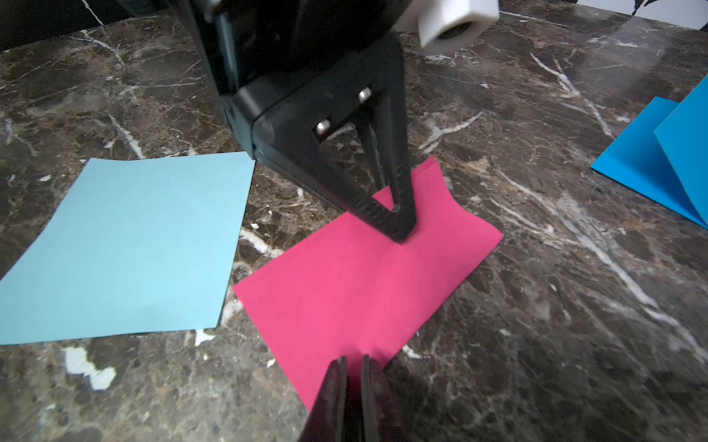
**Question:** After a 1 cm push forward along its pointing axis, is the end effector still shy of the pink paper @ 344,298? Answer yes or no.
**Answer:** yes

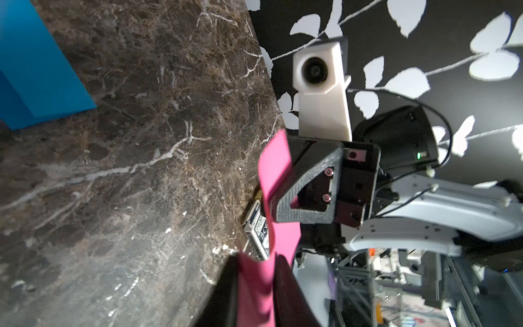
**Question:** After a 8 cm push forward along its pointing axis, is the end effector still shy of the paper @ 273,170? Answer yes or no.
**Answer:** no

